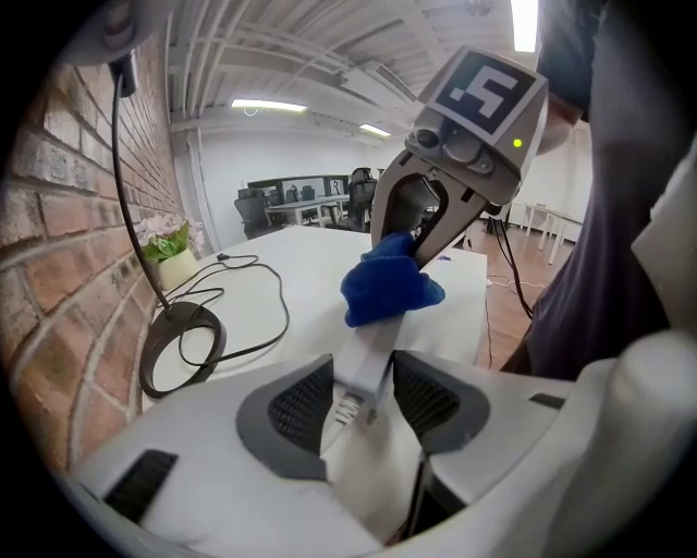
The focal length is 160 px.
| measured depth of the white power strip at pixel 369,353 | 9.4 cm |
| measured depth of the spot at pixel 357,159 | 477.1 cm |
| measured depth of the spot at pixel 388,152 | 452.5 cm |
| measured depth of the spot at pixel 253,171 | 286.8 cm |
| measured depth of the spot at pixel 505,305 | 117.2 cm |
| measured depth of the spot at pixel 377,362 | 8.9 cm |
